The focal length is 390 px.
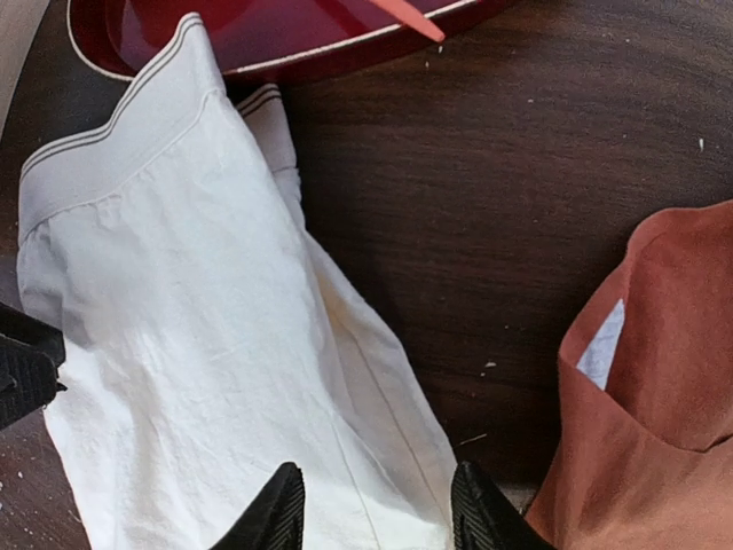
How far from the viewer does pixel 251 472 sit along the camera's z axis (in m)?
0.126

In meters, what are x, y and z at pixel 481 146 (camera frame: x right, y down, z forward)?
(0.036, -0.042, 0.122)

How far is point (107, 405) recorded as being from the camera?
0.450 ft

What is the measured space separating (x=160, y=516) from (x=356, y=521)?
90 mm

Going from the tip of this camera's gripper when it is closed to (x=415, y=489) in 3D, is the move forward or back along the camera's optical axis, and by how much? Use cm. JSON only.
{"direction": "forward", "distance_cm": 2.3}

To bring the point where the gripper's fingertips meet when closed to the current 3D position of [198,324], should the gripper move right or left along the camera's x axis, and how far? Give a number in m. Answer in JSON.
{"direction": "left", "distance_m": 0.065}

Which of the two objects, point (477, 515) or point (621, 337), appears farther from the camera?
point (621, 337)

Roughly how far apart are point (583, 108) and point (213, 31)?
159 millimetres

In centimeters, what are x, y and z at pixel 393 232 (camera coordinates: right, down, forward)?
(0.7, -1.3, 12.5)

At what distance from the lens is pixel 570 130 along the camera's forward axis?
11.6cm

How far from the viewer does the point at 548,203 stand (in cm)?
11.6

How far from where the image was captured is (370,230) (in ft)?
0.416

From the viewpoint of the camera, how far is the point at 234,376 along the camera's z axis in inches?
5.06

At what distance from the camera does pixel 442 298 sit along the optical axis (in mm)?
121

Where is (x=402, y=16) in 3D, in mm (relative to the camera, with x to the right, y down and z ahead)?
(9, -75, 97)

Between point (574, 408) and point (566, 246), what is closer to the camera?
point (574, 408)

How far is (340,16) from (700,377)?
185 millimetres

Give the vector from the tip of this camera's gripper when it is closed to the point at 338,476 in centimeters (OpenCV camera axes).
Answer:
(-1.3, 1.4, 2.7)

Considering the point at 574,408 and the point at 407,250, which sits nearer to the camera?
the point at 574,408

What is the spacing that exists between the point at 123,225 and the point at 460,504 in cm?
15.7

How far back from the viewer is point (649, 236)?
0.105m

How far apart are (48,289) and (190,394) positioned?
0.097 metres

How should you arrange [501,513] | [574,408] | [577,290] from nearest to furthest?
[501,513]
[574,408]
[577,290]

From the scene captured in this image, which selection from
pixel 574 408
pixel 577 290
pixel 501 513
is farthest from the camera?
pixel 577 290

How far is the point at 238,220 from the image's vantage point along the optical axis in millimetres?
123

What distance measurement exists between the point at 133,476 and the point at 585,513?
6.86 inches

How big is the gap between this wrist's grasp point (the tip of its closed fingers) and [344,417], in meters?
0.029
